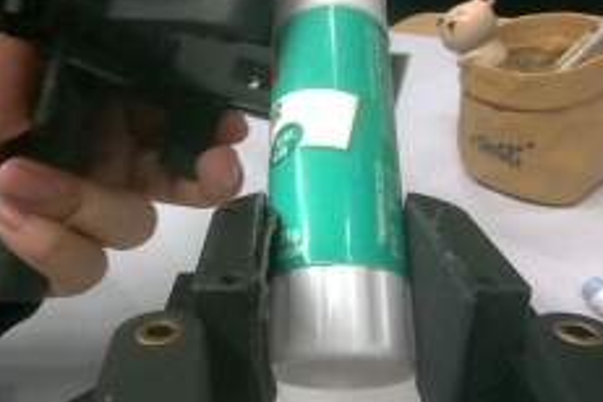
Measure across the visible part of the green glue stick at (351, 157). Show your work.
True size ≈ 2.0 cm
Opposite edges: (270, 161), (395, 155)
Size in pixels = √((395 - 270)² + (161 - 155)²) = 125 px
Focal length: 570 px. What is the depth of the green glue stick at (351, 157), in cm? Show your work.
Distance = focal length × true size / size in pixels = 570 × 2.0 / 125 = 9.1 cm
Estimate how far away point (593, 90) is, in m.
0.257
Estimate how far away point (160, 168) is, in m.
0.204
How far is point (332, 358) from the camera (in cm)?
7.4
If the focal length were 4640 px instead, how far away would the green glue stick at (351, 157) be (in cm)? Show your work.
Distance = focal length × true size / size in pixels = 4640 × 2.0 / 125 = 74.2 cm
